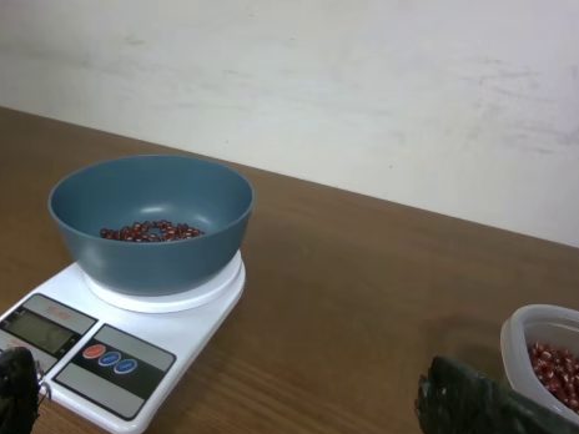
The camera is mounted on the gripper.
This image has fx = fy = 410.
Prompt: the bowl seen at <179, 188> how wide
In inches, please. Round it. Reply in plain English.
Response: The breadth of the bowl seen at <179, 188> is about 5 in.

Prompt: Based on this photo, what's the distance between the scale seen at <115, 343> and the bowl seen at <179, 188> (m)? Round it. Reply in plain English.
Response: A string stretched from the scale seen at <115, 343> to the bowl seen at <179, 188> would measure 0.17 m.

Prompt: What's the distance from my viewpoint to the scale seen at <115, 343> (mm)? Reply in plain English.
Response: Seen from the camera, the scale seen at <115, 343> lies at a depth of 300 mm.

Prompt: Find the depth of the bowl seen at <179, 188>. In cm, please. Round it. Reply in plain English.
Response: The bowl seen at <179, 188> is at a depth of 42 cm.

